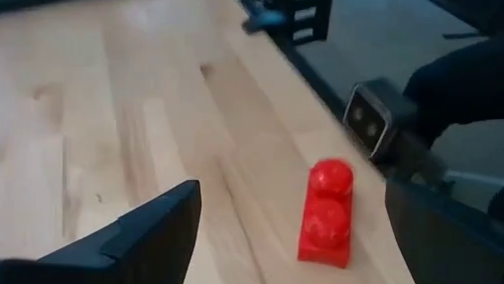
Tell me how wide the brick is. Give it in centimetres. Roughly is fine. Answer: The brick: about 3 cm.
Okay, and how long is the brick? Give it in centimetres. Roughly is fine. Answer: It measures roughly 7 cm.
